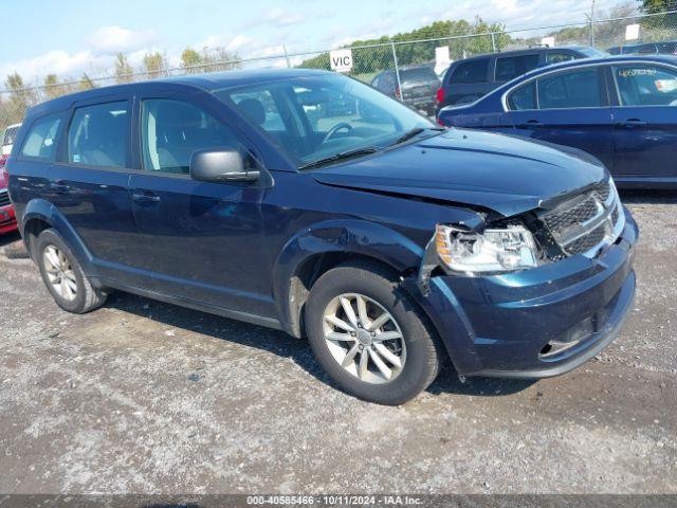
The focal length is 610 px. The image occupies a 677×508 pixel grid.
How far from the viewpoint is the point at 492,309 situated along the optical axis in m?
2.79

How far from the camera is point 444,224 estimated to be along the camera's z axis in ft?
9.29

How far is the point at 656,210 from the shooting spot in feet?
20.7

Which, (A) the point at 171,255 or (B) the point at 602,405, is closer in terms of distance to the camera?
(B) the point at 602,405

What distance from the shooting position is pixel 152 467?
3162 millimetres

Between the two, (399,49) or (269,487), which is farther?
(399,49)

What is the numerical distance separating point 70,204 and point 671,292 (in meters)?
4.56

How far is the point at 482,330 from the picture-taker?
9.38ft

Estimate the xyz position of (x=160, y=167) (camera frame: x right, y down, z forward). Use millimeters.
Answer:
(-1194, -577, 4078)

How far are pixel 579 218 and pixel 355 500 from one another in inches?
68.4

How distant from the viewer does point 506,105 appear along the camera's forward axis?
7.18 m

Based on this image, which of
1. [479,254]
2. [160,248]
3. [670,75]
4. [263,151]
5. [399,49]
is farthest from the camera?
[399,49]

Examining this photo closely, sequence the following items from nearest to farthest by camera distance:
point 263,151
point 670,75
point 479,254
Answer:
point 479,254, point 263,151, point 670,75

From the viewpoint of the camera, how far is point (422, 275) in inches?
113

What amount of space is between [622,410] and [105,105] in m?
4.01

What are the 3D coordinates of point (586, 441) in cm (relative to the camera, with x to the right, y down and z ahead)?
(118, 90, 290)

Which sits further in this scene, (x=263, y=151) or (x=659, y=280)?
(x=659, y=280)

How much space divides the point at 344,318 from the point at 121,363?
1.91 metres

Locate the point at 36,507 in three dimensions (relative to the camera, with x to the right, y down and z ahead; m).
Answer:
(-1.47, 1.24, 2.97)

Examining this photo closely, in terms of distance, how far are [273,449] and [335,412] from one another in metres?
0.42

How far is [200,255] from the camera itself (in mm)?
3922

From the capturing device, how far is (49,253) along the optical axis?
5.41m

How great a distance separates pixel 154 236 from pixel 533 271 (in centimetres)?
255
